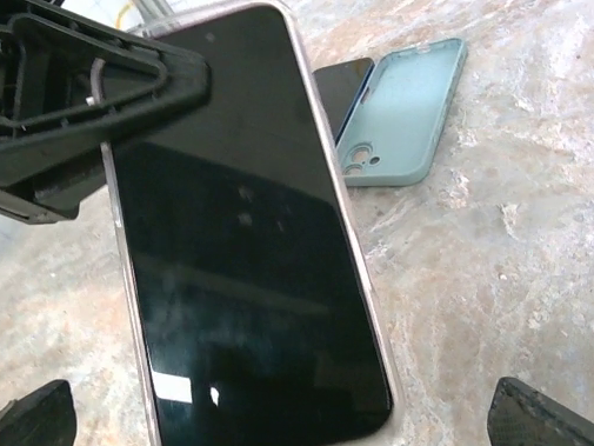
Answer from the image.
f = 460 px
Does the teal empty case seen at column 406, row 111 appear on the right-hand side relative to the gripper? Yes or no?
yes
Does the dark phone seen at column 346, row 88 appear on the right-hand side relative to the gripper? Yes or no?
yes
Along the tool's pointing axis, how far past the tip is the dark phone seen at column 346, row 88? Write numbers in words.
thirty-five centimetres
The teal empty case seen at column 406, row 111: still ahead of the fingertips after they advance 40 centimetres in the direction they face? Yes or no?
no
